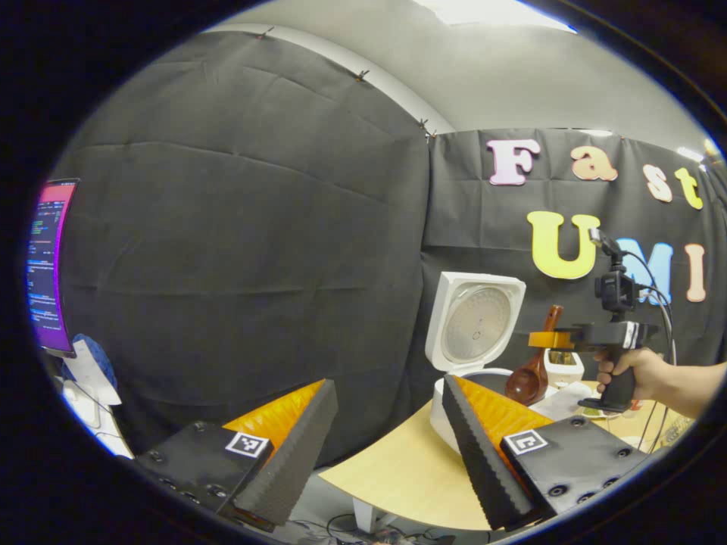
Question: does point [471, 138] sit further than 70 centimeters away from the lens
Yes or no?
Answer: yes

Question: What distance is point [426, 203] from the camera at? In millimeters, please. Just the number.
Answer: 1241

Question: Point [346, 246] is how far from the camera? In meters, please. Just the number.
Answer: 0.871

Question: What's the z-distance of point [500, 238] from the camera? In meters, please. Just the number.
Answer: 0.971

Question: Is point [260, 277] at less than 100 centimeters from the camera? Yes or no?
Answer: yes

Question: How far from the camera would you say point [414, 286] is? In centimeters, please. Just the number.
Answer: 117.3

